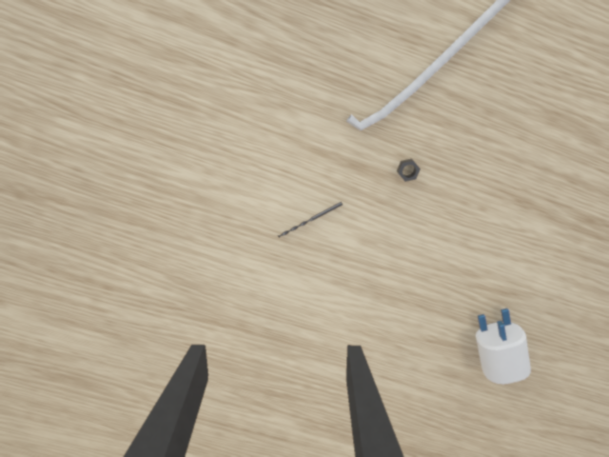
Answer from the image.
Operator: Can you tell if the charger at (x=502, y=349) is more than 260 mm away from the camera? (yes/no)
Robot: Yes
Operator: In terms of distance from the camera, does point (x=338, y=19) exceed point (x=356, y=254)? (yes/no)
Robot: No
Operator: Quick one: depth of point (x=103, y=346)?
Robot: 435 mm
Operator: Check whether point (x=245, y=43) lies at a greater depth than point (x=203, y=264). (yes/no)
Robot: No
